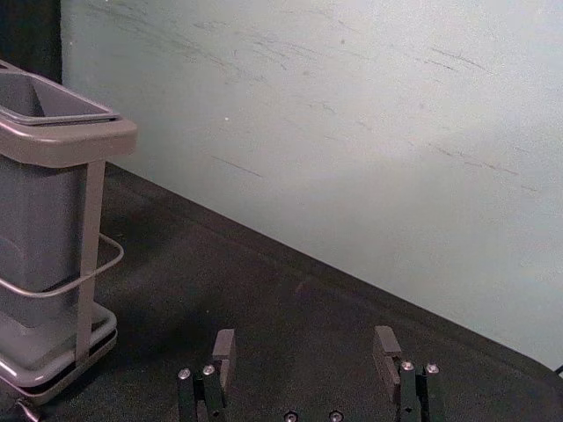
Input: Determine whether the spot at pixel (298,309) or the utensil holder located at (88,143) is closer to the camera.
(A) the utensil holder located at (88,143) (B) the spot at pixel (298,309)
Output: A
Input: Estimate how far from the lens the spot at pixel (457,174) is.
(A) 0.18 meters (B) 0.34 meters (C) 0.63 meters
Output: C
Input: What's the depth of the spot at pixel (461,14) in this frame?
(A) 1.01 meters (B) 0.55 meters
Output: B
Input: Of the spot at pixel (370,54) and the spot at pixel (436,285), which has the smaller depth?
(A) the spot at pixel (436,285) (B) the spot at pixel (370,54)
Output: B
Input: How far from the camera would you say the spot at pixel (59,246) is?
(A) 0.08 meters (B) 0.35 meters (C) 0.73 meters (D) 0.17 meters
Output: D
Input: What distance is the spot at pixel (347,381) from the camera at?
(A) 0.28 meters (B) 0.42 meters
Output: A
